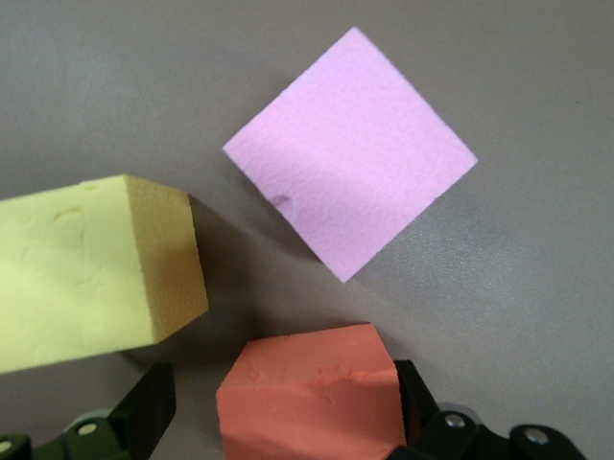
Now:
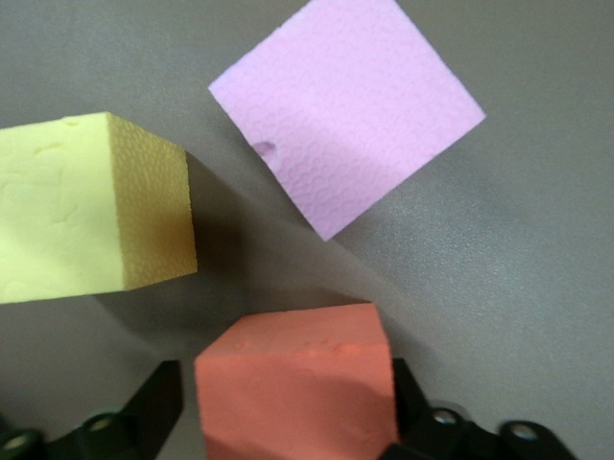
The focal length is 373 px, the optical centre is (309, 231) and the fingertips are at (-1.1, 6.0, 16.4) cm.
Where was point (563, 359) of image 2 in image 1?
[555, 360]
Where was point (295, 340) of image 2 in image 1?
[307, 368]
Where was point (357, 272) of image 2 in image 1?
[361, 297]
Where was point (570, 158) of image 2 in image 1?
[545, 178]
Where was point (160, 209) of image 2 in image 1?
[174, 256]
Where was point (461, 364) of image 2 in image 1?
[465, 374]
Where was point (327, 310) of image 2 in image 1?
[330, 333]
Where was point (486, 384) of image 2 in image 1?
[489, 390]
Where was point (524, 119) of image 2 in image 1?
[502, 145]
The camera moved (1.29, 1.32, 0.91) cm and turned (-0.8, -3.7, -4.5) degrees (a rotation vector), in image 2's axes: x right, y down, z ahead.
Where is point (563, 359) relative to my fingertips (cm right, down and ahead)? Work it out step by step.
Match in image 1: (555, 360)
Lens distortion: small
Without the rotation = (555, 360) rotated by (0.8, 3.7, 4.5) degrees = (578, 381)
Parallax in y = 381 - 359 = 22 px
Pixels from centre = 381 - 231 = 150 px
Depth = (focal length × move down - pixels from centre × move ahead) / parallax = (373 × 1.32 - 150 × 0.91) / 22 = (492.36 - 136.5) / 22 = 355.86 / 22 = 16.2 cm
Right of the camera ≈ 11.2 cm
Down from the camera ≈ 5.7 cm
From the fingertips = (right, down, depth) - fingertips = (11.2, 5.7, 16.2) - (-1.1, 6.0, 16.4) = (12.3, -0.3, -0.2) cm
Between the fingers? no
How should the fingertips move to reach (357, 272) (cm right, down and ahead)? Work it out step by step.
Match in image 1: (361, 297)
Lens distortion: small
Without the rotation = (361, 297) rotated by (0.8, 3.7, 4.5) degrees = (380, 297)
Parallax in y = 297 - 272 = 25 px
Pixels from centre = 297 - 231 = 66 px
Depth = (focal length × move down - pixels from centre × move ahead) / parallax = (373 × 1.32 - 66 × 0.91) / 25 = (492.36 - 60.06) / 25 = 432.3 / 25 = 17.3 cm
Right of the camera = (x - centre x) × depth / focal length = (357 - 309) × 17.3 / 373 = 2.2 cm
Down from the camera = (y - centre y) × depth / focal length = (272 - 231) × 17.3 / 373 = 1.9 cm
From the fingertips = (right, down, depth) - fingertips = (2.2, 1.9, 17.3) - (-1.1, 6.0, 16.4) = (3.3, -4.1, 0.9) cm
Between the fingers? no
